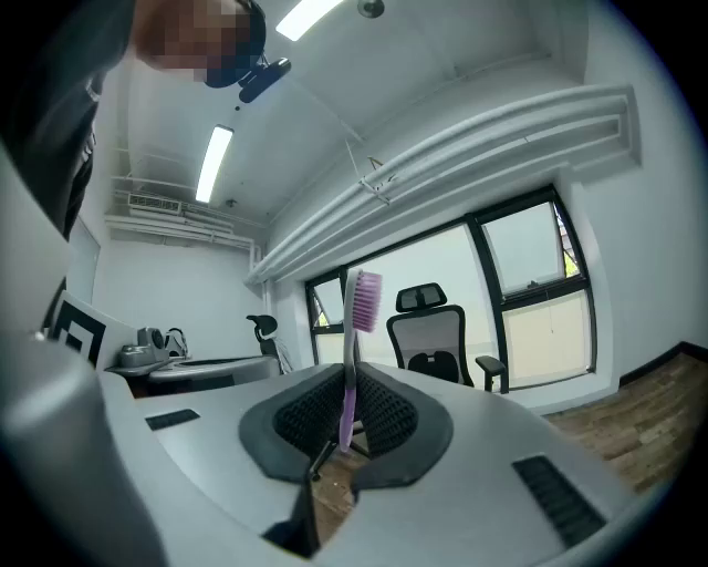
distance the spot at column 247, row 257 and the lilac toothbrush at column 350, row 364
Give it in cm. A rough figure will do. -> Around 379 centimetres.
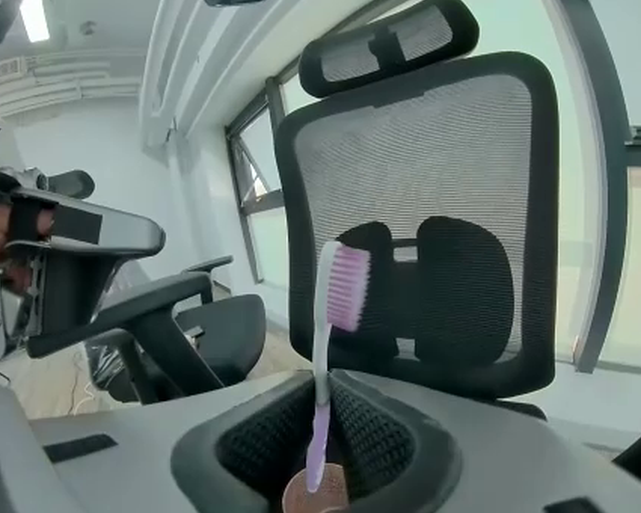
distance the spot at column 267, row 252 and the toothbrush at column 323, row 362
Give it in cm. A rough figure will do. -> Around 220 centimetres.
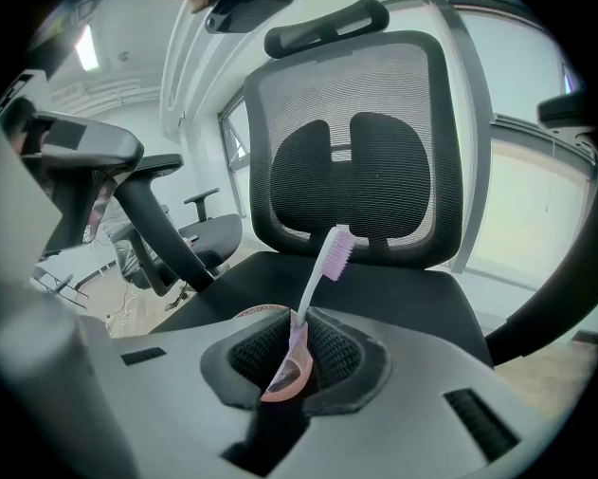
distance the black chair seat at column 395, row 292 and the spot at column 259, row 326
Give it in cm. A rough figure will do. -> Around 25 centimetres.
